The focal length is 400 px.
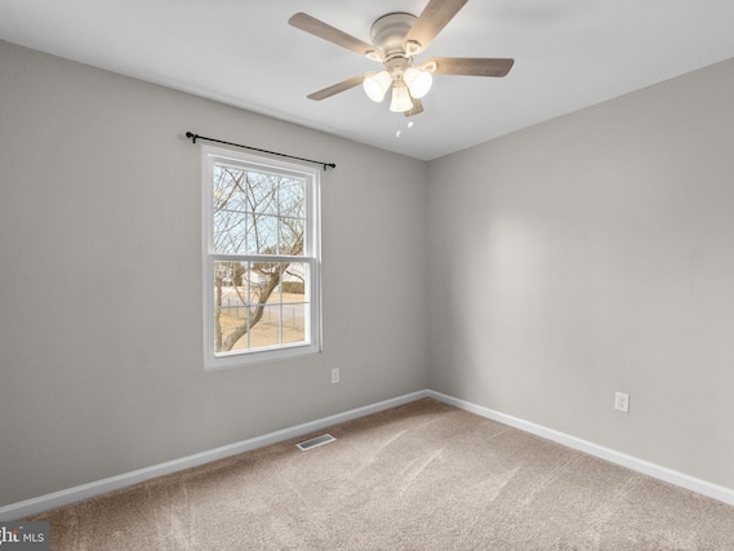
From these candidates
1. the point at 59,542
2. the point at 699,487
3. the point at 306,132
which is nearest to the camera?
the point at 59,542

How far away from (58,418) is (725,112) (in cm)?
414

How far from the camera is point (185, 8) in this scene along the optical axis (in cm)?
189

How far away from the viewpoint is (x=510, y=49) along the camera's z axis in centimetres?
220

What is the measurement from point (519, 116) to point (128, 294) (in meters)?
3.00

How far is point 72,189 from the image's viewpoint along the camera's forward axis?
91.3 inches

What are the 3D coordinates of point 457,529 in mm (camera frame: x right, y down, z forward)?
(464, 1306, 2058)

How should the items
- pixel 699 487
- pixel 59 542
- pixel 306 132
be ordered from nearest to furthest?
1. pixel 59 542
2. pixel 699 487
3. pixel 306 132

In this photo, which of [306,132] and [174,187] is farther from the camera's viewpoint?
[306,132]

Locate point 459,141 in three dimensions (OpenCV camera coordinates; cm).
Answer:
(83, -120, 359)

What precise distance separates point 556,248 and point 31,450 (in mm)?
3582

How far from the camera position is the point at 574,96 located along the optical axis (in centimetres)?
271

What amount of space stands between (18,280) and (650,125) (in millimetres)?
3825

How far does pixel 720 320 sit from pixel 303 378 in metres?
2.81

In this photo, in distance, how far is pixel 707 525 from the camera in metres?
2.06

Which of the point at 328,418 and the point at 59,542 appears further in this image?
the point at 328,418

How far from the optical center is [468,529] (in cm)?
205

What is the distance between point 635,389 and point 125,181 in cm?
353

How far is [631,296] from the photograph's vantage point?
2.67 metres

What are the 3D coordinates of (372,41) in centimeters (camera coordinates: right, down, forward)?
(3, -119, 204)

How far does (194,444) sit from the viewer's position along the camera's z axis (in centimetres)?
273

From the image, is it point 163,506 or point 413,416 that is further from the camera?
point 413,416

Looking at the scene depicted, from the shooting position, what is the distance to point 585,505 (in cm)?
225
